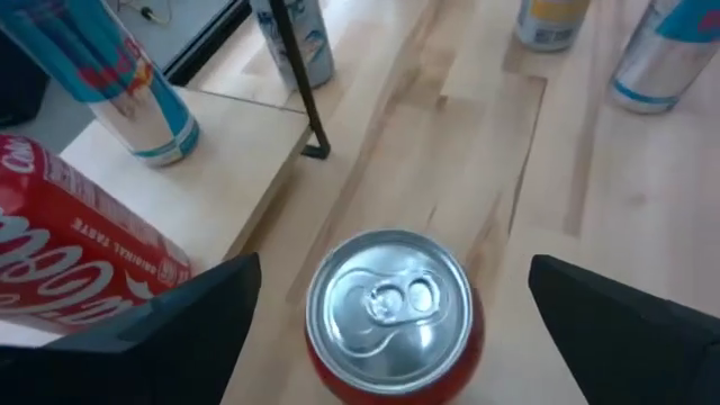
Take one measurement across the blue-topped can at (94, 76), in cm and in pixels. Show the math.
Physical span ≈ 4.9 cm
Opposite edges: (75, 97), (132, 38)
Span in the image = √((132 − 75)² + (97 − 38)²) = 82 px
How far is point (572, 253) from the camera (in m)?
0.241
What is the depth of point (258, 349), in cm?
23.8
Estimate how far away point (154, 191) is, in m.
0.264
